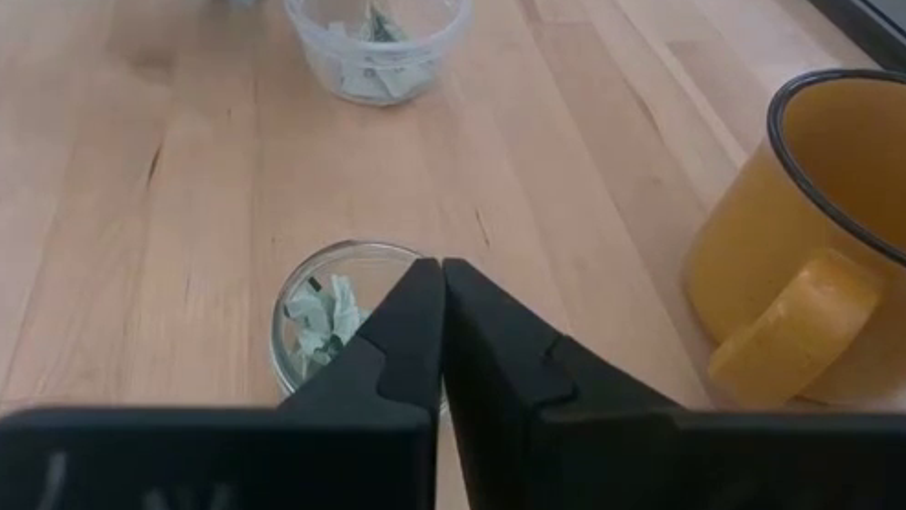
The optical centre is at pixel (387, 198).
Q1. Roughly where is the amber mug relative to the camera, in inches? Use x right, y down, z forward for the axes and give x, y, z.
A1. (5.4, 1.1, 7.2)

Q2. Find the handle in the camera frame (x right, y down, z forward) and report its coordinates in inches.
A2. (5.0, 1.9, 7.4)

